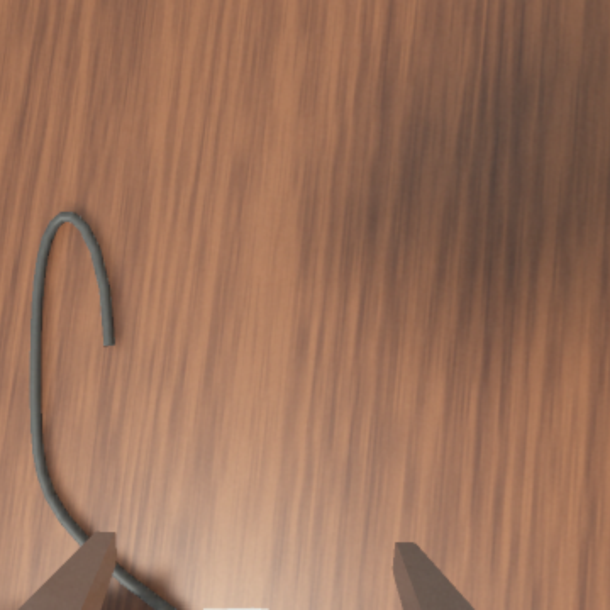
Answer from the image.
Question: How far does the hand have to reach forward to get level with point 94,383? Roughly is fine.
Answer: Counting only the direction the gripper points, point 94,383 is ahead of the jaw tips by 0.11 metres.

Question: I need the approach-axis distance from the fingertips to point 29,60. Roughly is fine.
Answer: The axial distance from the jaws to point 29,60 is 0.16 metres.

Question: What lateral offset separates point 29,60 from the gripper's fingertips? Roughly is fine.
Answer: The lateral shift required before the jaws line up with point 29,60 is 0.10 metres left.

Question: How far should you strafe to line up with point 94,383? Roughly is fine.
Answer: The lateral move that lines the hand up with point 94,383 is 0.07 metres left.

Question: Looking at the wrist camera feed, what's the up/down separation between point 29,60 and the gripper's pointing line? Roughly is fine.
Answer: The gripper's vertical error to point 29,60, expressed in its own frame, is 0.13 metres up.

